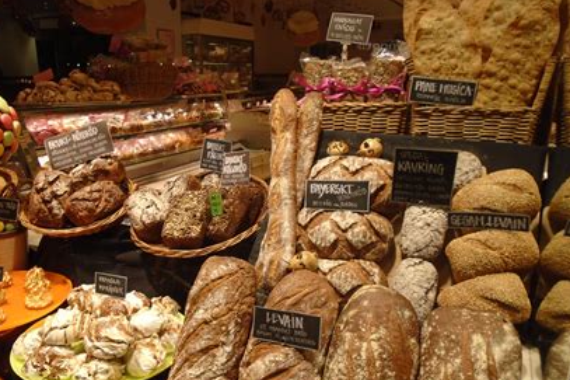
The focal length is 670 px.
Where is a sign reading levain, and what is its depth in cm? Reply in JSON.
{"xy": [489, 220], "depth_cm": 127.2}
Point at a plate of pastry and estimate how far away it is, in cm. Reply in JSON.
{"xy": [98, 342], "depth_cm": 133.1}
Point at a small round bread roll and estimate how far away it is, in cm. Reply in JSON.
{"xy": [500, 194], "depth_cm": 128.8}
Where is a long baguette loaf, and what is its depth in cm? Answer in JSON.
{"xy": [280, 194], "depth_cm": 152.8}
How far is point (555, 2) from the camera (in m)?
1.326
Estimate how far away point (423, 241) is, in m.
1.339
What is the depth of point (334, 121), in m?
1.595
